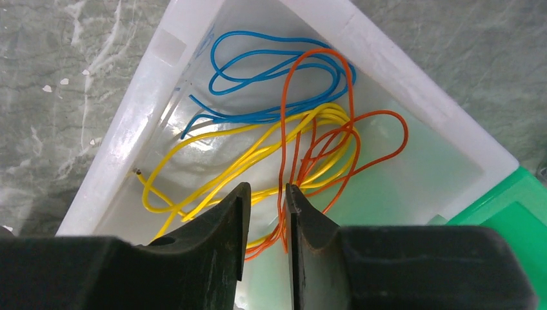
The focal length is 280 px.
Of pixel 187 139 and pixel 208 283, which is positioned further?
pixel 187 139

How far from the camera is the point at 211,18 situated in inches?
2.65

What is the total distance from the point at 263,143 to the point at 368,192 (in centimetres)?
6.7

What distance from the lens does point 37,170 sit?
0.570 ft

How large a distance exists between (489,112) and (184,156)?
19.4 cm

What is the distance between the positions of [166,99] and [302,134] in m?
0.10

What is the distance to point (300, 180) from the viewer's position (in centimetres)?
17.1

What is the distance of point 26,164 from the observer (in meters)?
0.17

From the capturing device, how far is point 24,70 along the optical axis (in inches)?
5.63

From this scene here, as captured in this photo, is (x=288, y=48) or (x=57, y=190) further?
(x=57, y=190)

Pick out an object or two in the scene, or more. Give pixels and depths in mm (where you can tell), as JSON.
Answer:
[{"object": "orange-red cable", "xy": [283, 143]}, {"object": "white bin", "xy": [400, 72], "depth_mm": 77}]

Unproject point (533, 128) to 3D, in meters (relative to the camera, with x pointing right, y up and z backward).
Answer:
(0.170, 0.017, -0.185)

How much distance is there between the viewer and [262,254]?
19.2 cm

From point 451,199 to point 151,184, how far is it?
0.520 feet

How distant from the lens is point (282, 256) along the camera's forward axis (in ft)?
0.59

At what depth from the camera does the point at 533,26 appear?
0.15m

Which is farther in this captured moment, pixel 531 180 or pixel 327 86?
pixel 327 86

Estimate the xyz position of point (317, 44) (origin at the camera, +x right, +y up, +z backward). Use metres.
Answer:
(0.020, 0.055, -0.141)
